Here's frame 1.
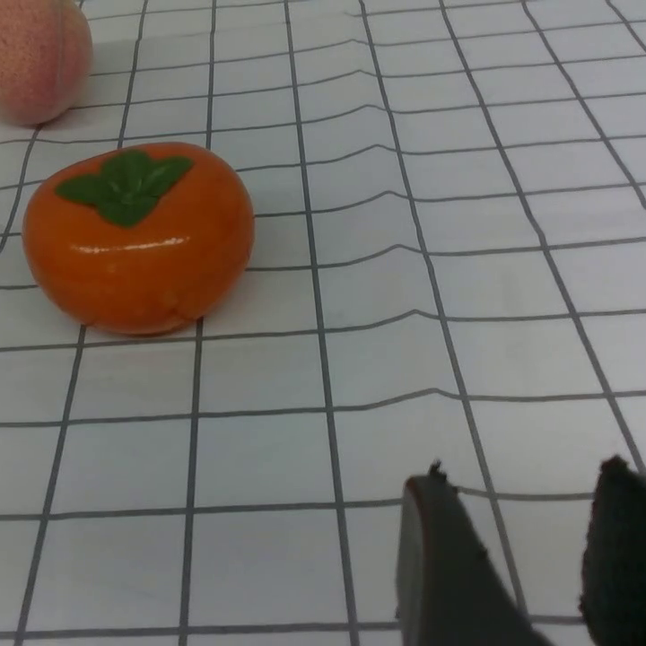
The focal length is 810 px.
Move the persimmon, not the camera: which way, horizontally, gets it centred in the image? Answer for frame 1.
right
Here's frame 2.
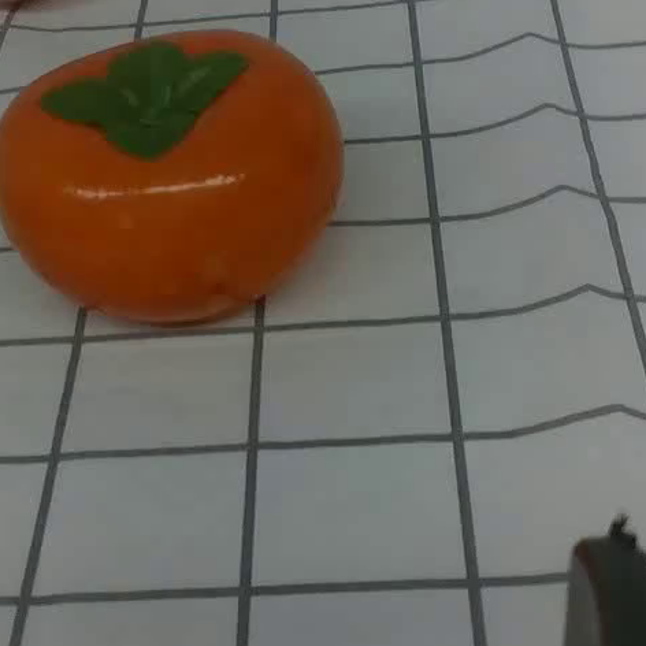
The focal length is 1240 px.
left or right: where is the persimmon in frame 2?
left
